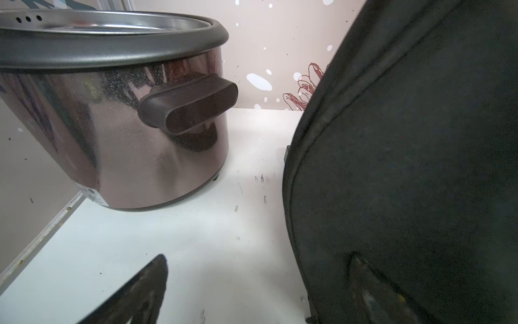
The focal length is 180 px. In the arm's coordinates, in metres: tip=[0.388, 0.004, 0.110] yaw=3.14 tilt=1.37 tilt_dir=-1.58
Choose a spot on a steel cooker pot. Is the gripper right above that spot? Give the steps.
Steel cooker pot: pixel (114, 87)
Spot straight below the gripper: (254, 317)
Gap right in the picture ≈ -0.097 m
Gap up in the picture ≈ 0.079 m
Picture right, in the arm's axes = (cos(yaw), sin(yaw)) = (cos(3.14), sin(3.14)) = (-1.000, 0.002)
Picture up, in the arm's axes = (-sin(yaw), cos(yaw)) = (-0.002, -1.000)
Move = gap right * picture right + gap up * picture up = -0.097 * (-1.000, 0.002) + 0.079 * (-0.002, -1.000) = (0.097, -0.079) m
Target = tip + move = (0.388, 0.004) + (0.097, -0.079) = (0.485, -0.075) m
Length of the move = sqrt(0.097^2 + (-0.079)^2) = 0.125 m
Lined up (within 0.02 m)? 0.125 >= 0.02, so no
